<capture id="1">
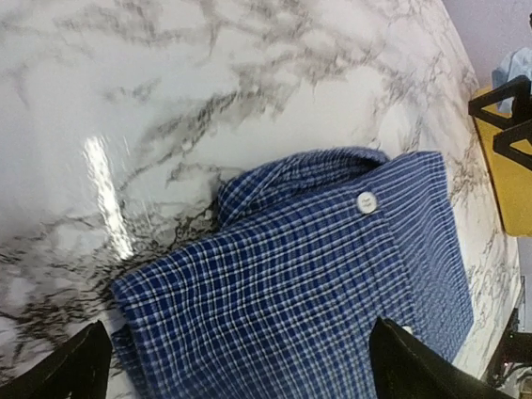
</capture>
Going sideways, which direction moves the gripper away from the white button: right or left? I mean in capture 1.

Left

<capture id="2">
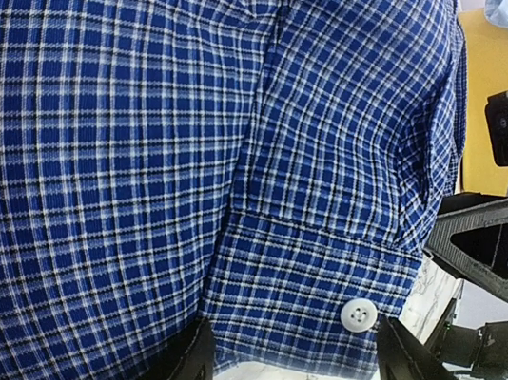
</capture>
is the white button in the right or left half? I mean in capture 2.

Right

